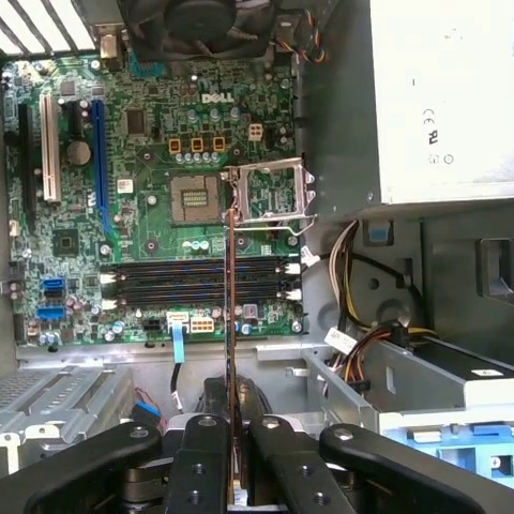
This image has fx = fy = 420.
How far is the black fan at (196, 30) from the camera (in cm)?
26.5
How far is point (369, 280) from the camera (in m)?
0.364
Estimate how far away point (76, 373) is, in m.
0.343
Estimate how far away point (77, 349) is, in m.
0.366
